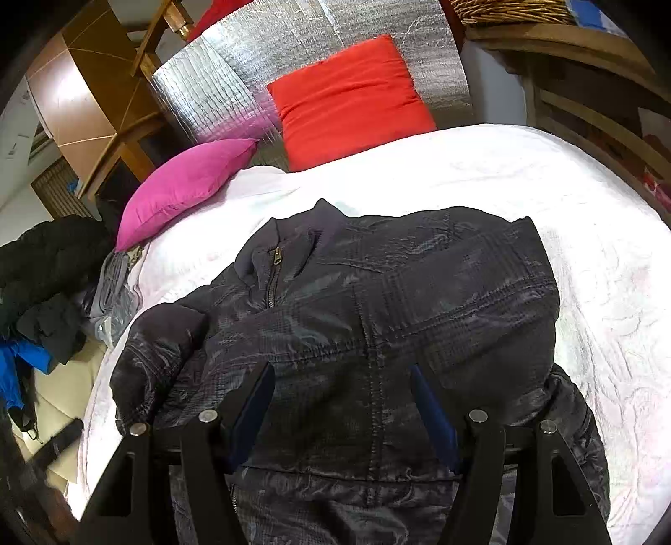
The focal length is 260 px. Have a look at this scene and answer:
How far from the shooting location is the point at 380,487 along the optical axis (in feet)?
0.36

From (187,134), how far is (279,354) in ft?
3.15

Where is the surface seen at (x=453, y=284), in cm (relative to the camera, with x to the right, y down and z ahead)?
(8.2, -0.9, 17.4)

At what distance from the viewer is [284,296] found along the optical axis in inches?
10.08

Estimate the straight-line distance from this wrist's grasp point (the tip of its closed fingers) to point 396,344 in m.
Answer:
0.06

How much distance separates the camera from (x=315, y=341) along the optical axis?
0.20 meters

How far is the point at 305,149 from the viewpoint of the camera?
22.29 inches

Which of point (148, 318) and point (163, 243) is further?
point (163, 243)

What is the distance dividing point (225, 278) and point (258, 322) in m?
0.13

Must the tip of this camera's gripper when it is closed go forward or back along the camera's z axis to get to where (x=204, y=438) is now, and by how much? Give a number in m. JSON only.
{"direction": "back", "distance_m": 0.069}

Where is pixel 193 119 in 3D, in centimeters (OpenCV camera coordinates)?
(-52.3, -63.3, 65.1)

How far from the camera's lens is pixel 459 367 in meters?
0.14

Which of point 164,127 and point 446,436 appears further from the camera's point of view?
point 164,127

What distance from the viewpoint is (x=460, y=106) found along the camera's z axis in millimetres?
577

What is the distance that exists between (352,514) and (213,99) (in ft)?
3.40

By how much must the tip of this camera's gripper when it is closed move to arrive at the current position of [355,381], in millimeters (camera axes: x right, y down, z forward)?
(9, 23, 44)

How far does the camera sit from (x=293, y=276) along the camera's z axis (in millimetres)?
272

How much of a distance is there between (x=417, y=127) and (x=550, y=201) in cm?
40.4

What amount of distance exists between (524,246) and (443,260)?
67mm

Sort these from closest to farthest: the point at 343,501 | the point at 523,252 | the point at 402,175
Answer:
the point at 343,501, the point at 523,252, the point at 402,175

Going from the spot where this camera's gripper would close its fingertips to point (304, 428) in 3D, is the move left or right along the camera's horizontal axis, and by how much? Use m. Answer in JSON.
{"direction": "left", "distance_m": 0.026}

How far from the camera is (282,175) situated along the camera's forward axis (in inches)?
20.94

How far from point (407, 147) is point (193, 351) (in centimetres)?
49.6

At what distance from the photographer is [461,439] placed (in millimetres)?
64

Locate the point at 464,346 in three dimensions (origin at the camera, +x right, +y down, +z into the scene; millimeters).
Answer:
(80, 32, 150)

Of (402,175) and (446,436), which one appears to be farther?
(402,175)

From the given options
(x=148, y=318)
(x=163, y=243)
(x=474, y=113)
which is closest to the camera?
(x=148, y=318)
